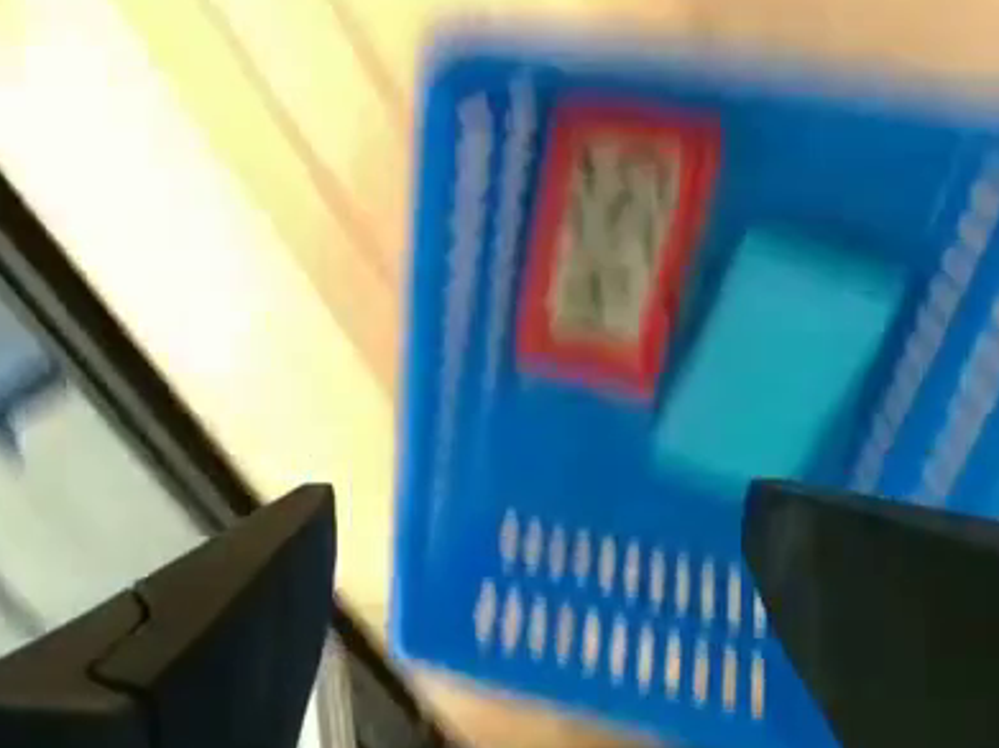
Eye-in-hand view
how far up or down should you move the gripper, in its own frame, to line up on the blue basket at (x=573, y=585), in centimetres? Down: 7.7 cm.
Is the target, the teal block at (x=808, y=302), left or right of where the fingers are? Right.
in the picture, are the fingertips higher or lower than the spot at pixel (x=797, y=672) Higher.
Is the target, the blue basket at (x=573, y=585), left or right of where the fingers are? Right.
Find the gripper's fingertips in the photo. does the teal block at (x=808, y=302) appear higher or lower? Higher.
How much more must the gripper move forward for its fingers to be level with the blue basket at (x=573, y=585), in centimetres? 9.6 cm.
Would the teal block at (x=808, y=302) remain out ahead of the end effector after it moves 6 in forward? No.
